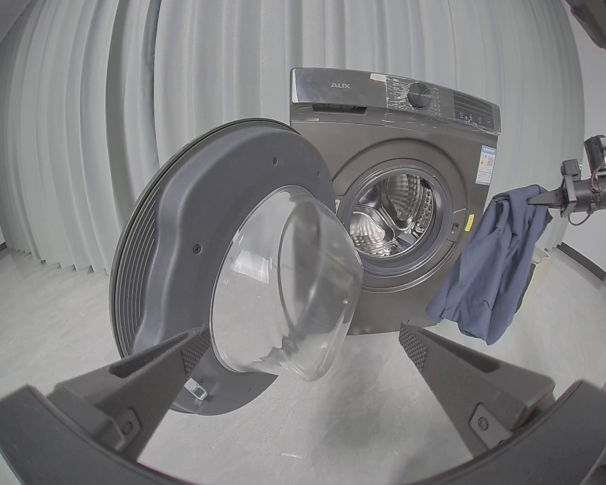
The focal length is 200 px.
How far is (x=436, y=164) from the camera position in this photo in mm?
442

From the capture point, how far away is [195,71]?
2.133 feet

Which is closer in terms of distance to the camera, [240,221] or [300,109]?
[240,221]

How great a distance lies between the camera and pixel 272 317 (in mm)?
193

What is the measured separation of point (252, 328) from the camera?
0.641 ft

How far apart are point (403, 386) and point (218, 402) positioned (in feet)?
1.991

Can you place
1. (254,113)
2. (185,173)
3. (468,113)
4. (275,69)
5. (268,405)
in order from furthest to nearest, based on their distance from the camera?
(254,113)
(275,69)
(268,405)
(468,113)
(185,173)

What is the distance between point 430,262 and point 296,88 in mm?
612

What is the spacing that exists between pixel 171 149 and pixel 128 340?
1.008m

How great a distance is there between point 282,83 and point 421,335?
0.971 m

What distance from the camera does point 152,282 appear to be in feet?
0.452

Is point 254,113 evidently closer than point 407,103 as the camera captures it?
No

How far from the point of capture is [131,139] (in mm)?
725

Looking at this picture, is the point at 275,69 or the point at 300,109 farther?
the point at 275,69

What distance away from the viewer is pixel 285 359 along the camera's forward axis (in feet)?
0.649

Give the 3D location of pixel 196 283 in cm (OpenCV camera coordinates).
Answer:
(-9.0, 3.6, 15.8)

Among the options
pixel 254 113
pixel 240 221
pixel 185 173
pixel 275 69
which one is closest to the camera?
pixel 185 173

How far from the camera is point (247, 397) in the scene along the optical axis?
27.7 cm

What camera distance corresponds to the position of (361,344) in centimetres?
70.4

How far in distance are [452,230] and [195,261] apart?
66.0 cm

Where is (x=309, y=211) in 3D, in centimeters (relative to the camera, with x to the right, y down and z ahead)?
(0.9, -4.2, 27.1)

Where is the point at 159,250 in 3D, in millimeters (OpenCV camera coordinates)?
(-114, 8, 139)

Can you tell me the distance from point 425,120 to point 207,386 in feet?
2.077
